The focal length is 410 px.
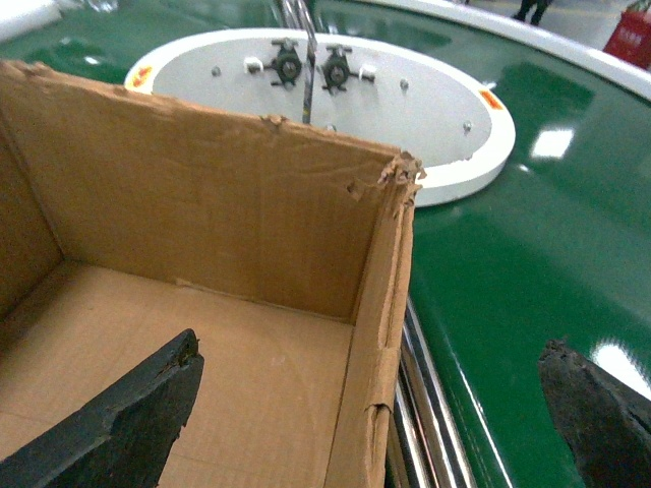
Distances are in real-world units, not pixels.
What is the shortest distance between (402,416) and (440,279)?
0.594ft

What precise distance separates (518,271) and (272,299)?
1.016 ft

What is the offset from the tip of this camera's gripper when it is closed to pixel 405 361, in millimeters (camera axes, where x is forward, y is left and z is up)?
(277, -59, -80)

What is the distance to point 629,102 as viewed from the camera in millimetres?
932

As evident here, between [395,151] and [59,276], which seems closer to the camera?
[395,151]

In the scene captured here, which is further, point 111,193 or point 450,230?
point 450,230

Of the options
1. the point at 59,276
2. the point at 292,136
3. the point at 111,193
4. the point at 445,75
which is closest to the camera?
the point at 292,136

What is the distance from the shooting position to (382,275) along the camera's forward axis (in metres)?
0.22

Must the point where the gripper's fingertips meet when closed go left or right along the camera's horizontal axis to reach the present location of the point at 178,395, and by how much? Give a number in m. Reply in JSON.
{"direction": "left", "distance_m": 0.042}

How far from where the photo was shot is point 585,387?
3.29 inches

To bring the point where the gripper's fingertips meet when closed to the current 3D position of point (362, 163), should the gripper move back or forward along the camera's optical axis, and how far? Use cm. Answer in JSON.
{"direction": "forward", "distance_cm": 16.6}

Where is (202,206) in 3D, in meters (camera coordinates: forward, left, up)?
(0.317, 0.101, 0.035)

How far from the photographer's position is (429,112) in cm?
85.9

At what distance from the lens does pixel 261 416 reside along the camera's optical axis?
32.2cm

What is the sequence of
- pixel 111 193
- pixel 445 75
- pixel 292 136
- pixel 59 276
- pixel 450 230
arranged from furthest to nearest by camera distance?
pixel 445 75
pixel 450 230
pixel 59 276
pixel 111 193
pixel 292 136

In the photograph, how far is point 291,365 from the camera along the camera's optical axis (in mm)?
355

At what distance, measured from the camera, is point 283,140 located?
0.27 m

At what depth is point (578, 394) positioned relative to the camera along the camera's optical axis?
0.281 ft

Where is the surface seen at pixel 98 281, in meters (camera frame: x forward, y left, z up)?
(0.393, 0.227, -0.029)

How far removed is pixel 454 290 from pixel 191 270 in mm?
284

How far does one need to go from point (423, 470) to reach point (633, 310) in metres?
0.35

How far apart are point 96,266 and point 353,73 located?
2.265 ft

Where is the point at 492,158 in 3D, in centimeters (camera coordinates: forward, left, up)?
(61.4, -24.3, 14.2)

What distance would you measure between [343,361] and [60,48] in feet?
2.69

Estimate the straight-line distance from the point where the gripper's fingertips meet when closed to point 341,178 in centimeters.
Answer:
19.0

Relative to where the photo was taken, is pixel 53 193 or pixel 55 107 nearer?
pixel 55 107

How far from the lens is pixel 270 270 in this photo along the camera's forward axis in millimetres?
357
